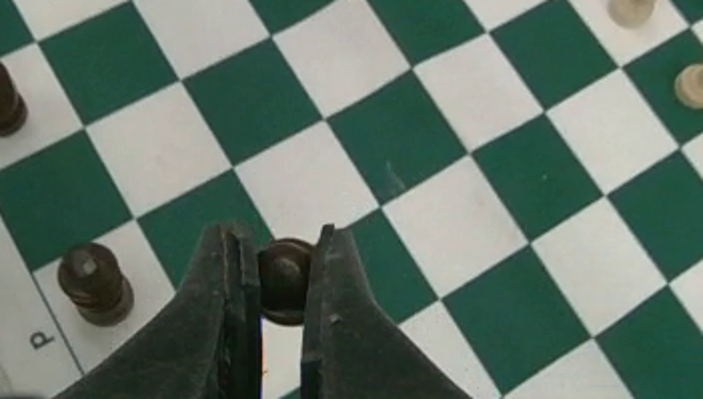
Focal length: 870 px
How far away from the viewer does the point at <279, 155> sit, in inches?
Close to 12 in.
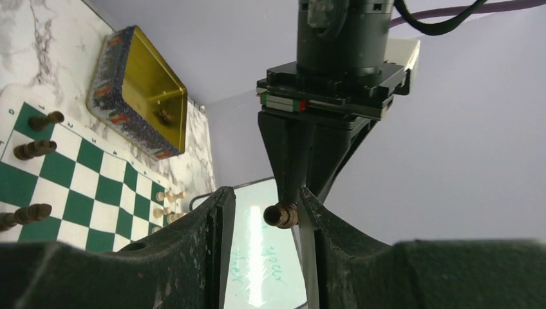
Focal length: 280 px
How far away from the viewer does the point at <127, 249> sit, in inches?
Close to 3 in.
